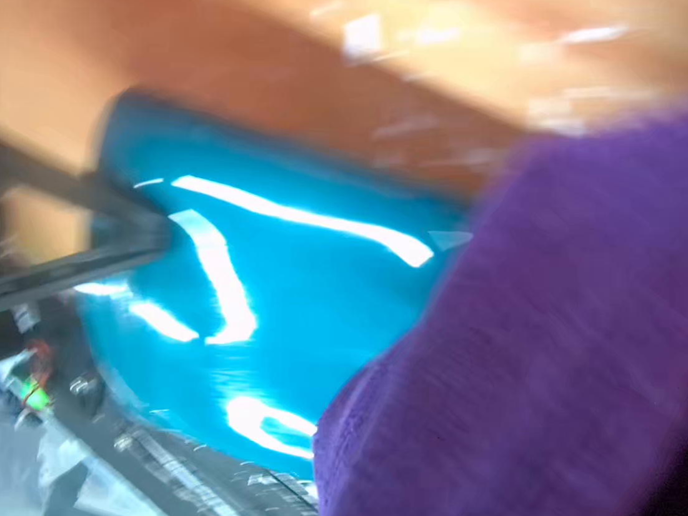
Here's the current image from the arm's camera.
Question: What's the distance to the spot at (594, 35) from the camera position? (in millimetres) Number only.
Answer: 154

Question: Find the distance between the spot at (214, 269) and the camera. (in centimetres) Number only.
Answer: 16.2

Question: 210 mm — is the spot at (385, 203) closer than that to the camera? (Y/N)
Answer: Y

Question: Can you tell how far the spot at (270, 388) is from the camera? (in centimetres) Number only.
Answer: 16.5

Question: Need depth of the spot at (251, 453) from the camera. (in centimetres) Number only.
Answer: 17.5

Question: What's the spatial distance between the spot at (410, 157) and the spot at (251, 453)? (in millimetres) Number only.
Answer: 140

